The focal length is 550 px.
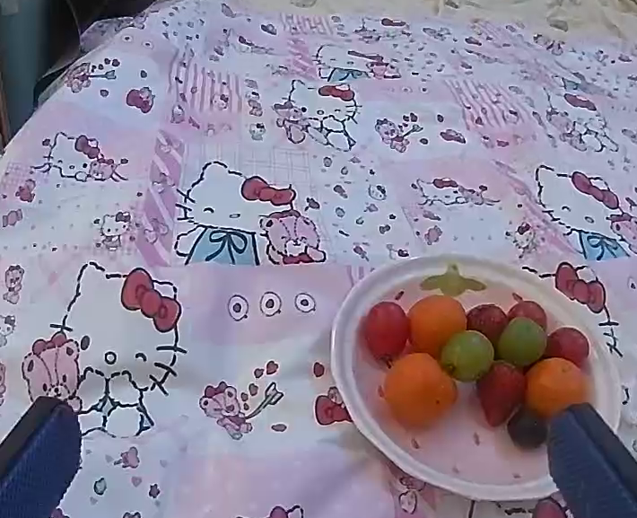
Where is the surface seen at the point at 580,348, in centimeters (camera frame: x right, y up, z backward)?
(17.8, -6.2, -34.4)

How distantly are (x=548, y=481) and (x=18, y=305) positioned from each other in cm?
34.2

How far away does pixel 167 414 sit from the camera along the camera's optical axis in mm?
303

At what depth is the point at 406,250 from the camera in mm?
425

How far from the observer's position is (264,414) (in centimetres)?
31.6

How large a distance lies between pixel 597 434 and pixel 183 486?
0.223 meters

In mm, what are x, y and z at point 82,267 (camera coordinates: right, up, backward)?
(-157, -6, -346)

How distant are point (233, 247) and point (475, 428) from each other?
205mm

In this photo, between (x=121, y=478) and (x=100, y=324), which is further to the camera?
(x=100, y=324)

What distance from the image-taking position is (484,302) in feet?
1.315

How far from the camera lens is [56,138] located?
41.5 centimetres

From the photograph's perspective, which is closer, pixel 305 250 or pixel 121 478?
pixel 121 478

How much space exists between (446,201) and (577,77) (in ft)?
1.407

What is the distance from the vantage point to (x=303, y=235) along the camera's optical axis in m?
0.409

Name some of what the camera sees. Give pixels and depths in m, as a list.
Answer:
- pink Hello Kitty bedspread (272,171): 0.487 m
- dark grape (527,429): 0.311 m
- white plate (488,468): 0.303 m

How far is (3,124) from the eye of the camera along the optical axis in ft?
1.547

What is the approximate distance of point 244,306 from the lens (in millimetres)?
366

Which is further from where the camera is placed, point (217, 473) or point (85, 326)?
point (85, 326)
